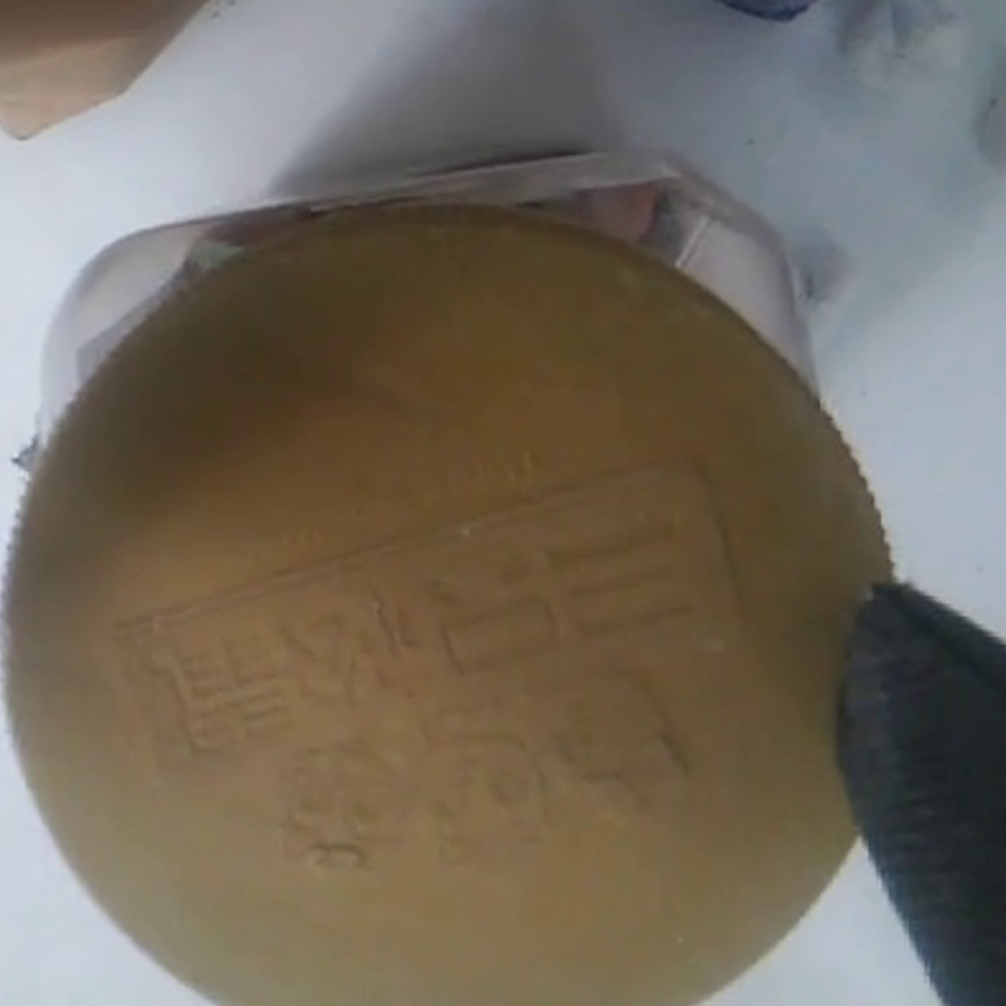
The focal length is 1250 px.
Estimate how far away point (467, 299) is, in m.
0.113
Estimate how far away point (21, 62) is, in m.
0.201
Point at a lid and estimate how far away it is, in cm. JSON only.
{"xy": [429, 604], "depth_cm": 11.7}
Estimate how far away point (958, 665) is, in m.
0.099
